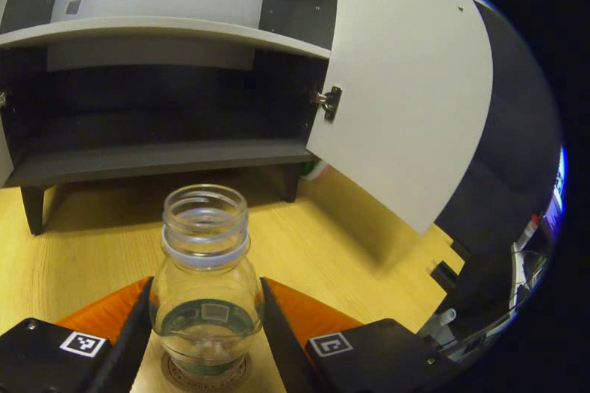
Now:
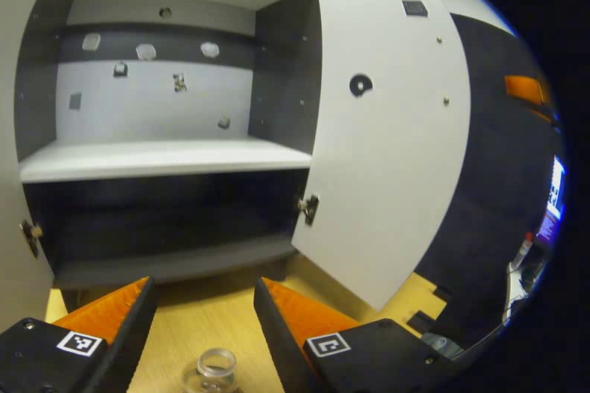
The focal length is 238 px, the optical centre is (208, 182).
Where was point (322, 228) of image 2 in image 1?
[344, 127]
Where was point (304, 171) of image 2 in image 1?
[322, 63]
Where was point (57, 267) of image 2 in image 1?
[21, 159]
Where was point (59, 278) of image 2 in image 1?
[20, 169]
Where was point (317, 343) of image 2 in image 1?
on the gripper
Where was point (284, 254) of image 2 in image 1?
[297, 157]
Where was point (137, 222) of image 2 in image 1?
[125, 120]
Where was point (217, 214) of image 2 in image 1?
[219, 118]
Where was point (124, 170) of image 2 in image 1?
[116, 24]
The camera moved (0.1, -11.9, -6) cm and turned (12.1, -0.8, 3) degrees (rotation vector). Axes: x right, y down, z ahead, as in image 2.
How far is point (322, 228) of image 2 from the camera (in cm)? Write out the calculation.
In image 1: (344, 127)
Lens distortion: too large to triangulate
Depth by eye ~ 34.2 cm
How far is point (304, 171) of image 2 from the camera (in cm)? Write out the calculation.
In image 1: (322, 63)
Lens distortion: too large to triangulate
Depth by eye ~ 38.4 cm
